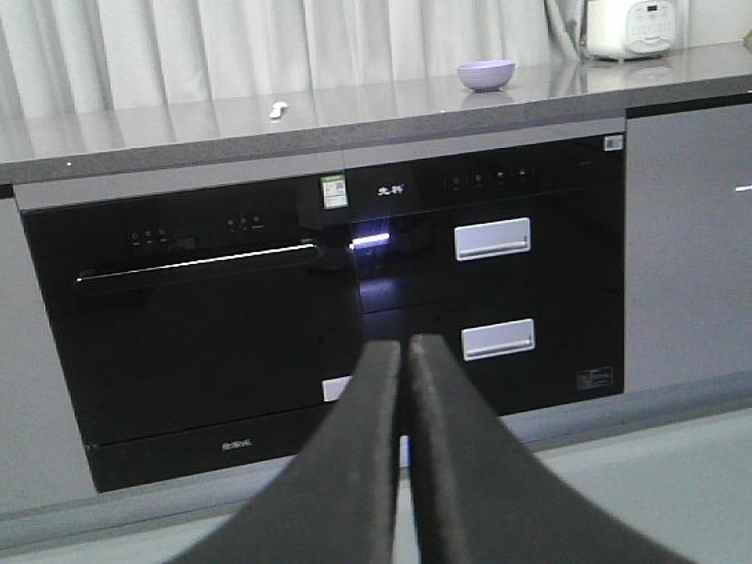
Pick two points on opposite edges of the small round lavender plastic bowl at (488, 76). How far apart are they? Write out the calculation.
Actual span ≈ 11.3 cm
Opposite edges: (459, 76), (511, 76)
Span in pixels = 511 − 459 = 52 px
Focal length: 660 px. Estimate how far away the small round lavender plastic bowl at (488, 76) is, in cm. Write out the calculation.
Distance from the camera = focal length × actual span ÷ span in pixels = 660 × 11.3 ÷ 52 = 143.4 cm
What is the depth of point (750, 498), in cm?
135.3
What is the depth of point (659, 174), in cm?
140.1
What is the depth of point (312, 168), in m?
1.26
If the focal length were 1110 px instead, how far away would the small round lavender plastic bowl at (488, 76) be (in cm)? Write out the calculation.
Distance from the camera = focal length × actual span ÷ span in pixels = 1110 × 11.3 ÷ 52 = 241.2 cm
